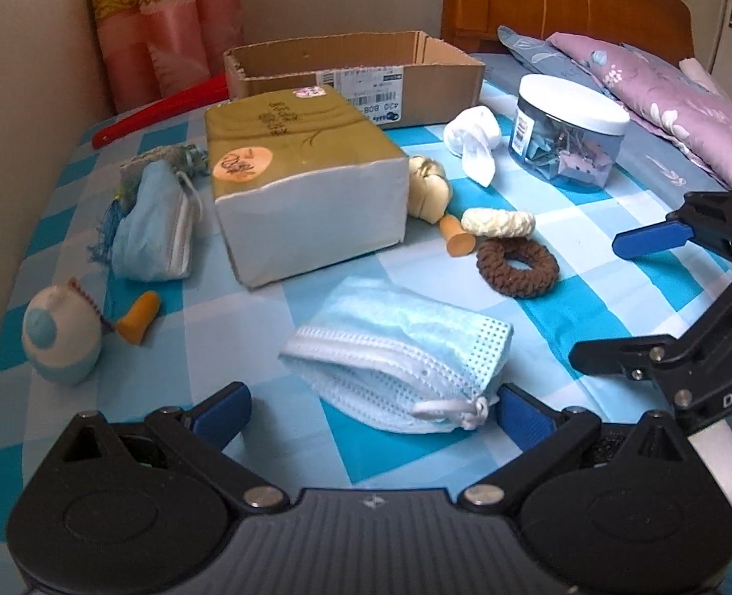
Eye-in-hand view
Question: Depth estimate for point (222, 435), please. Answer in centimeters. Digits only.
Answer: 11.4

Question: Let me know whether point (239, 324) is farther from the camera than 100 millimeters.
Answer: Yes.

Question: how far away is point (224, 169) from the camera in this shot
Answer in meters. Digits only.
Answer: 0.163

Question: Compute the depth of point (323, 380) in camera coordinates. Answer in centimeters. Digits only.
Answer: 14.4

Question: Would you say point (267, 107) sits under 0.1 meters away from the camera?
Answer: No.

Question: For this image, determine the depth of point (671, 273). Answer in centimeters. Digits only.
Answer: 20.4

